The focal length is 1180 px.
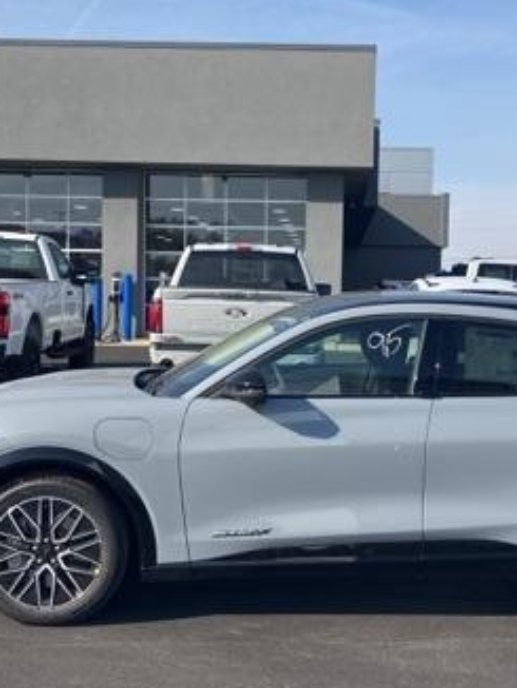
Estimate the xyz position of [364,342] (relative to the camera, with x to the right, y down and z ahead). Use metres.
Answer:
(0.52, -0.01, 5.85)

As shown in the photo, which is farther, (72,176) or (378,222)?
(378,222)

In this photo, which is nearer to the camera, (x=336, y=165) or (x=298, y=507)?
(x=298, y=507)

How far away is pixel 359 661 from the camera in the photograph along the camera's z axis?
535cm

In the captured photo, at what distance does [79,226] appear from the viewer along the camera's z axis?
87.8 ft

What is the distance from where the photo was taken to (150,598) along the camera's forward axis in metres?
6.31

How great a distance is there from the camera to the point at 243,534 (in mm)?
5650

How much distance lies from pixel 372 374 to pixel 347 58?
66.1ft

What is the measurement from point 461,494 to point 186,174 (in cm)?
2147

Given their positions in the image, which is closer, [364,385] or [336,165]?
[364,385]

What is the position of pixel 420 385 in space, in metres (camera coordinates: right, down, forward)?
(0.80, 0.20, 5.80)

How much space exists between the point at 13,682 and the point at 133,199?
2170 centimetres

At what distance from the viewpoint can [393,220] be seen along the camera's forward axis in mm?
49598

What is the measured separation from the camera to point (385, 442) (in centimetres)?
565

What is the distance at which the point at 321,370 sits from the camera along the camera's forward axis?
5810mm

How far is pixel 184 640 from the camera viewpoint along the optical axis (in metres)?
5.63

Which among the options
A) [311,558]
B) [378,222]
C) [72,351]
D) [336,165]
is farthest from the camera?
[378,222]

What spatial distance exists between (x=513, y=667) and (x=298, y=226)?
21576 mm

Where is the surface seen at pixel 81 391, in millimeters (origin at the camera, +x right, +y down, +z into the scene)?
(-891, 239, 6034)

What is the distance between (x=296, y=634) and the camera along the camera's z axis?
18.8 feet

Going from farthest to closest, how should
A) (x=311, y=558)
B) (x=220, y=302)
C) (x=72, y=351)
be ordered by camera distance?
1. (x=72, y=351)
2. (x=220, y=302)
3. (x=311, y=558)

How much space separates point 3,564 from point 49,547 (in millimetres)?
232

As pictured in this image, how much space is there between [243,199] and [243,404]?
21350 mm
